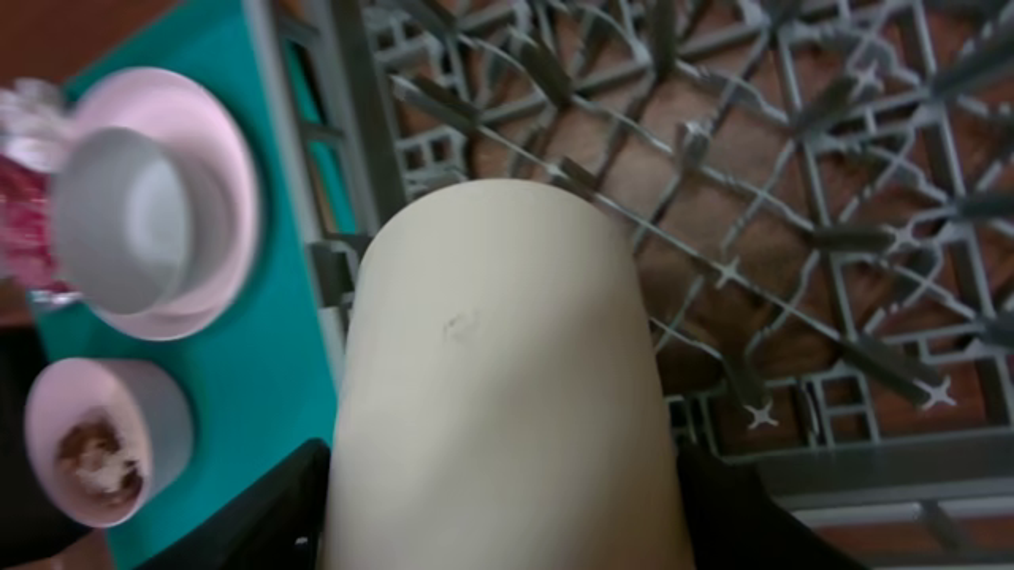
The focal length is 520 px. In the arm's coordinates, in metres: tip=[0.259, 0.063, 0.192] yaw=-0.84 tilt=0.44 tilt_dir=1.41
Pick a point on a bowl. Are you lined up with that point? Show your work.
Bowl: at (124, 390)
Going straight down, the gripper lands at: (501, 471)
Offset right in the image ≈ -0.305 m
Offset up in the image ≈ -0.060 m (measured in the arm's xy plane; from this camera angle, the point appears above the landing spot)
Image right, in the arm's axes = (cos(yaw), sin(yaw)) = (cos(-0.84), sin(-0.84)) = (0.667, -0.745)
Image up, in the arm's axes = (-sin(yaw), cos(yaw)) = (0.745, 0.667)
Move = offset right × image right + offset up × image up = -0.305 × (0.667, -0.745) + (-0.060) × (0.745, 0.667) = (-0.248, 0.187) m
New position = tip + move = (0.259, 0.063) + (-0.248, 0.187) = (0.011, 0.250) m
Length of the move = √((-0.248)² + 0.187²) = 0.311 m
Lined up (within 0.02 m)? 0.311 ≥ 0.02, so no
